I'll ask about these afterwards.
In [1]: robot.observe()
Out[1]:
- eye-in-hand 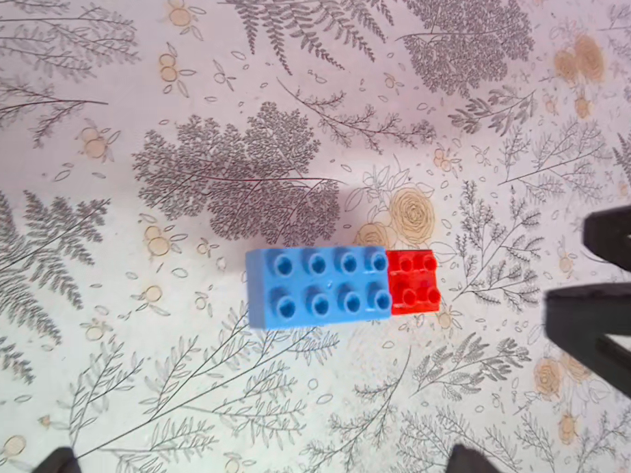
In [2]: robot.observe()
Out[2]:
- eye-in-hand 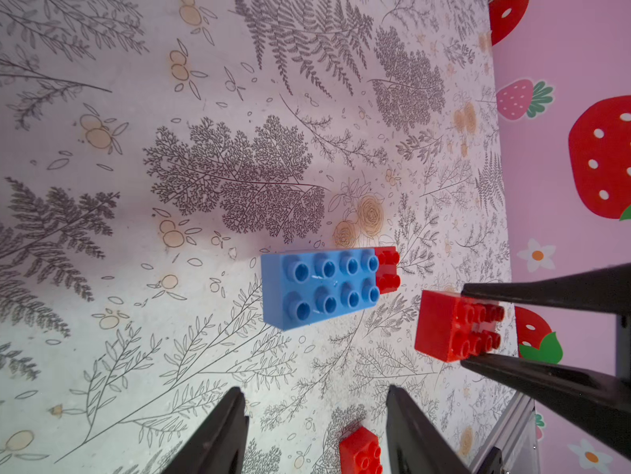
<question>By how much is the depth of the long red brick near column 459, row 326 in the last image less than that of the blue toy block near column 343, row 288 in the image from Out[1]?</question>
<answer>0.062 meters.</answer>
